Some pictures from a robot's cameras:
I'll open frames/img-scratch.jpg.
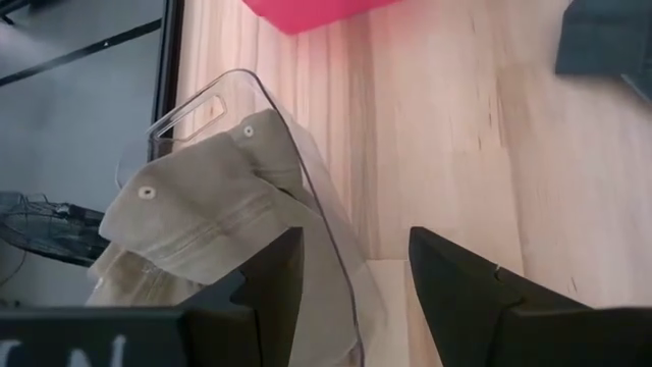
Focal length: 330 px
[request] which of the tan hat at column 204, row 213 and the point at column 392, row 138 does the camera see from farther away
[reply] Looks like the point at column 392, row 138.
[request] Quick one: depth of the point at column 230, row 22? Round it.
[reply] Estimated at 44 centimeters.
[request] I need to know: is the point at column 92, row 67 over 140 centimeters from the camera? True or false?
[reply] true
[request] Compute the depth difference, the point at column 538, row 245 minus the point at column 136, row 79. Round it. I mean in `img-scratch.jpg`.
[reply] That's about -176 centimeters.
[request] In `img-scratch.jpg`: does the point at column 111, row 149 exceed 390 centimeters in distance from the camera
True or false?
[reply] false
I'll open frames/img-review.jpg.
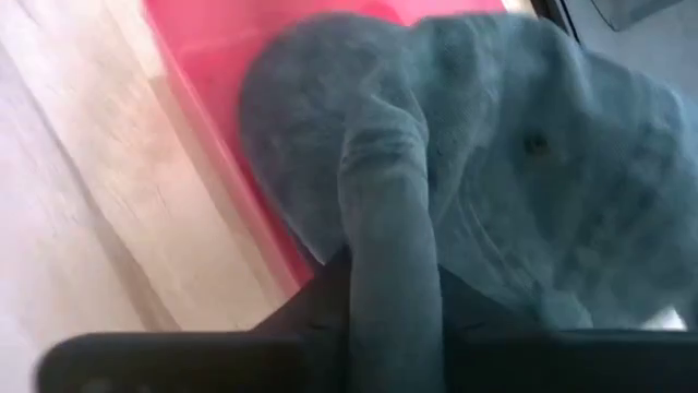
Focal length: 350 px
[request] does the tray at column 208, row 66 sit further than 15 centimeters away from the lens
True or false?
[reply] true
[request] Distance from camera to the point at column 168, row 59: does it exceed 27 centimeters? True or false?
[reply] false
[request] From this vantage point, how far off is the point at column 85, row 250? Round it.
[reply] Roughly 16 centimeters from the viewpoint.
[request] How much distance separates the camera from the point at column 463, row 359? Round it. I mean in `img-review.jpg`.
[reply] The camera is 6 centimeters from the point at column 463, row 359.
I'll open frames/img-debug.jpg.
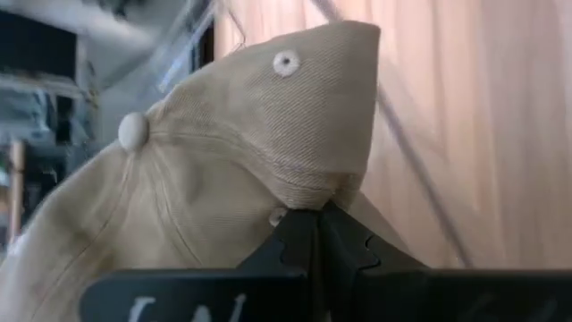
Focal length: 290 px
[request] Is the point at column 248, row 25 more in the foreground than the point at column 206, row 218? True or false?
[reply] false
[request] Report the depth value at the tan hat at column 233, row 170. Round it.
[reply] About 11 centimeters from the camera.
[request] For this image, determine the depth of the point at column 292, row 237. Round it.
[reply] The camera is 7 centimeters from the point at column 292, row 237.
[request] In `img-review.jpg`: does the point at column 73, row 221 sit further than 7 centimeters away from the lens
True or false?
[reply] true
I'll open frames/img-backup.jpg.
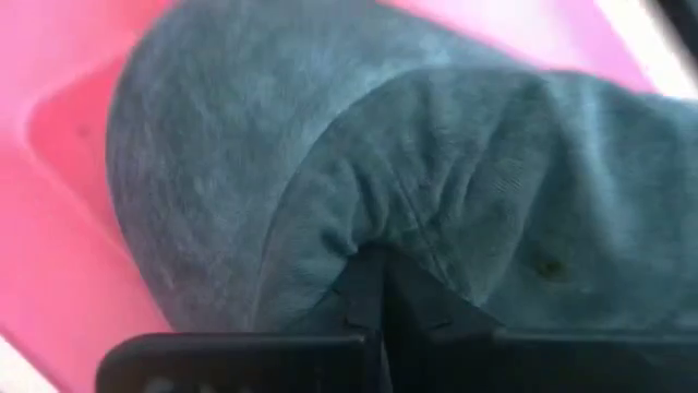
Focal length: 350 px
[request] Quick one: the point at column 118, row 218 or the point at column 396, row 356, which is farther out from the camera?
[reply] It would be the point at column 118, row 218.
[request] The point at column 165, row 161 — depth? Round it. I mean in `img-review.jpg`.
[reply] The camera is 18 centimeters from the point at column 165, row 161.
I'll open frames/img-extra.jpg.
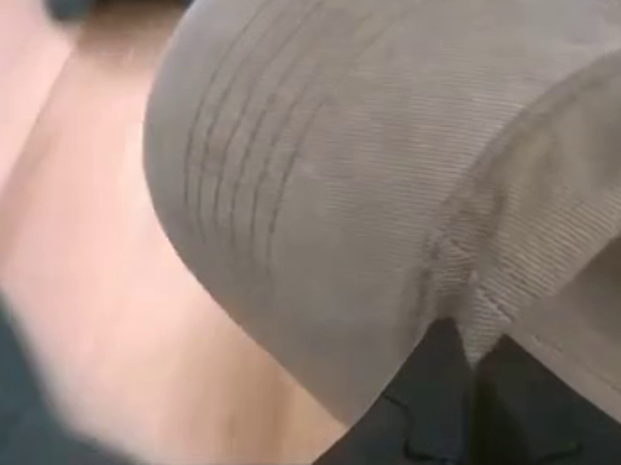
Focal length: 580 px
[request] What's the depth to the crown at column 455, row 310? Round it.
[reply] Maybe 10 centimeters.
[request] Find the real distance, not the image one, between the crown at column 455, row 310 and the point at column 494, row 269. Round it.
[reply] Looks like 1 centimeter.
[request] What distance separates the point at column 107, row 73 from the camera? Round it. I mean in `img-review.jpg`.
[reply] Approximately 17 centimeters.
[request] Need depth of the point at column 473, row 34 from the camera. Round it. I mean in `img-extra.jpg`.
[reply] 11 centimeters, roughly.
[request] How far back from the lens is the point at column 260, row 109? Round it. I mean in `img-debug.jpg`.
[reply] The camera is 10 centimeters from the point at column 260, row 109.
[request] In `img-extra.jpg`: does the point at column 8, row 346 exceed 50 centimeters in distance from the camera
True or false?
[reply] false
